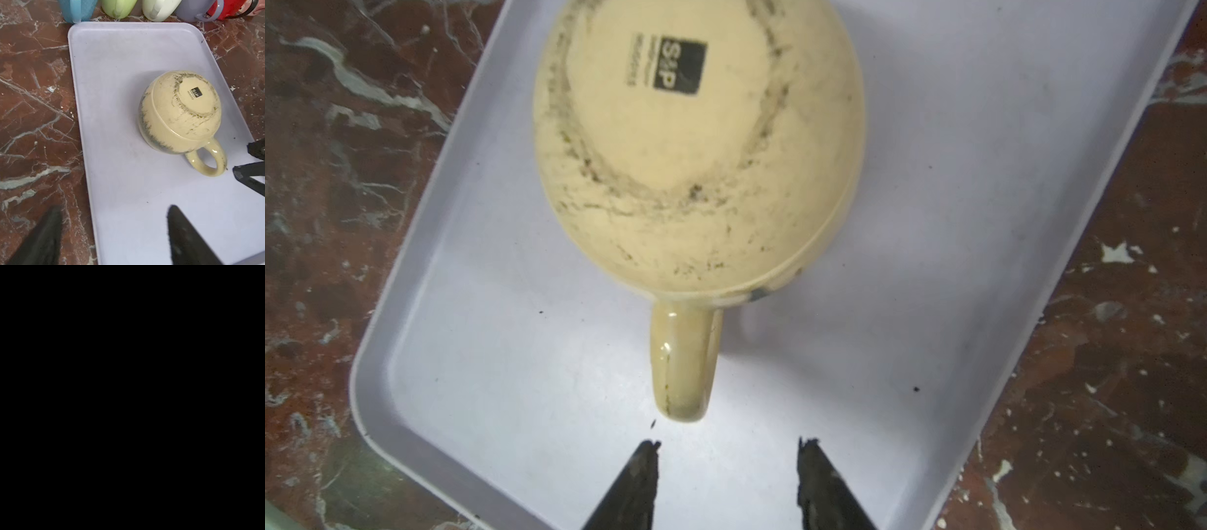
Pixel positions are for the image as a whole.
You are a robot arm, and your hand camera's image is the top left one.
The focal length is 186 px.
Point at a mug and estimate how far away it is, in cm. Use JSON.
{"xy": [179, 110], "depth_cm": 20.4}
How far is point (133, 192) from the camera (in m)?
0.241
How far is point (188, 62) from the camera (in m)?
0.355
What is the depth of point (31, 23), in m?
0.322
